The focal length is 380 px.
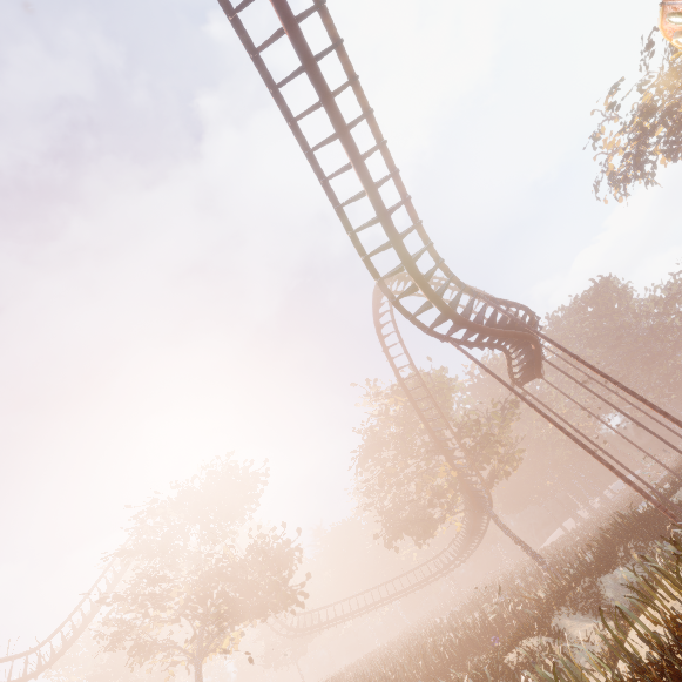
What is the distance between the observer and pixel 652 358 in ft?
201

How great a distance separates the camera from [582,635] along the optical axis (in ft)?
46.0

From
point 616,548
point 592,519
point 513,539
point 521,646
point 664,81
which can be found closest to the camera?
point 521,646

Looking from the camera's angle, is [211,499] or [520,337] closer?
[520,337]

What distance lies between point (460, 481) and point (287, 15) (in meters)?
28.8

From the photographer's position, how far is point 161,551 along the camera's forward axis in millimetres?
22486

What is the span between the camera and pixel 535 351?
18940mm

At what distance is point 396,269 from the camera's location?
12.7 m

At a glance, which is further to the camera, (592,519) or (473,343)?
(592,519)

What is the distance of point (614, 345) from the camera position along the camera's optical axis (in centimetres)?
7367

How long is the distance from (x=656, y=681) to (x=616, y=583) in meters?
14.2

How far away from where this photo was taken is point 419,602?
3082 inches

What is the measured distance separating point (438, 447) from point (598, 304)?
57706mm

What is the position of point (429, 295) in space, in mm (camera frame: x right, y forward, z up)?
(2959, 12790, 1582)

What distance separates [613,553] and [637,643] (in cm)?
1228

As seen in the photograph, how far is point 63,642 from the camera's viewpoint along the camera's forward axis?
26756 mm

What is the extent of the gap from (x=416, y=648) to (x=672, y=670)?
28.3 metres

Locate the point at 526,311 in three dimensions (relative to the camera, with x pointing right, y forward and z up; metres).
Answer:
(8.20, 16.96, 1.35)

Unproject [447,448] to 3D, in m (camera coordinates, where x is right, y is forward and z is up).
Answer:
(7.97, 28.78, -8.03)

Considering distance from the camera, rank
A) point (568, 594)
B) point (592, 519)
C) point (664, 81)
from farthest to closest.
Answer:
point (592, 519) > point (664, 81) > point (568, 594)

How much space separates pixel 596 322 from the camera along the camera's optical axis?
70086mm

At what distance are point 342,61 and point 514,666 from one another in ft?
66.8
